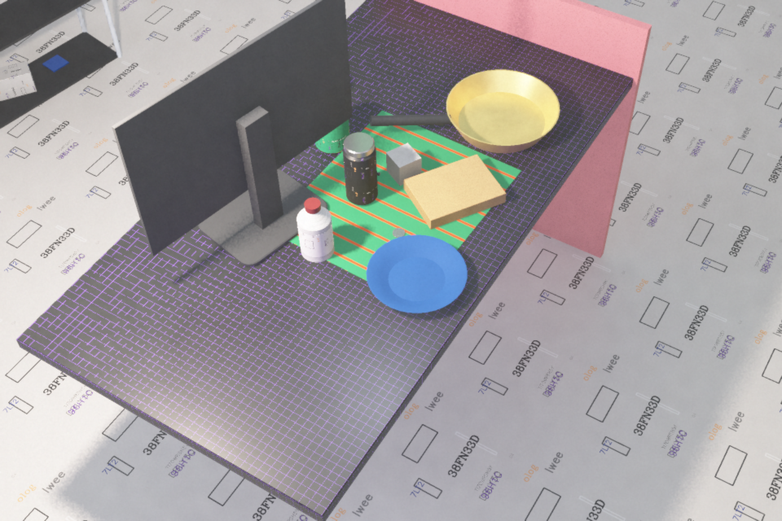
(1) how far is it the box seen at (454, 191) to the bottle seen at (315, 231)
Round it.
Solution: Approximately 1 foot.
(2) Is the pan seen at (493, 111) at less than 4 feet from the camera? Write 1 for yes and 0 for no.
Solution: 0
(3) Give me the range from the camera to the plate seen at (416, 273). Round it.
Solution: Approximately 6 feet.
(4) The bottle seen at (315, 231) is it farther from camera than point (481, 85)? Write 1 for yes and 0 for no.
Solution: 0
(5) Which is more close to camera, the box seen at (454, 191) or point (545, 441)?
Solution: The box seen at (454, 191).
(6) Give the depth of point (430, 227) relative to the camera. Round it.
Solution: Approximately 7 feet.
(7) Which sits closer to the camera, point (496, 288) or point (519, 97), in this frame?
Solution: Point (519, 97).
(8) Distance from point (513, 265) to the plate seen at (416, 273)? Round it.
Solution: Approximately 3 feet.
